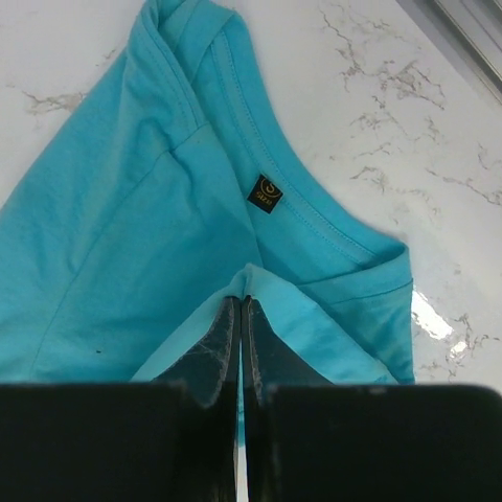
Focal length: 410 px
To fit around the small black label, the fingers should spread 15 mm.
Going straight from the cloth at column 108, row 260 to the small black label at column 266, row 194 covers 105 mm.
